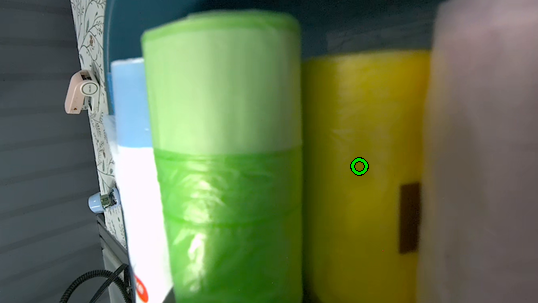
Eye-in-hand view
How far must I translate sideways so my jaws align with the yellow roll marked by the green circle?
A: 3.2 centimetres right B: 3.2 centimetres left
A

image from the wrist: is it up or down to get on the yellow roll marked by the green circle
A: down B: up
B

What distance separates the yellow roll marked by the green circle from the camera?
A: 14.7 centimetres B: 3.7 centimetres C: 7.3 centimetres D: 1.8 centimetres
C

